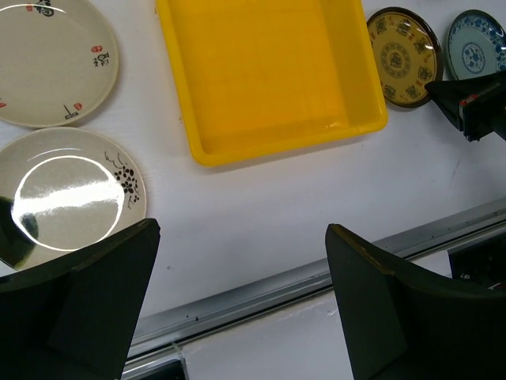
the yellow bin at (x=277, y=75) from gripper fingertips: 30 cm
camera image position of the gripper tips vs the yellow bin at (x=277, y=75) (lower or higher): lower
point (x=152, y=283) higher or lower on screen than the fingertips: lower
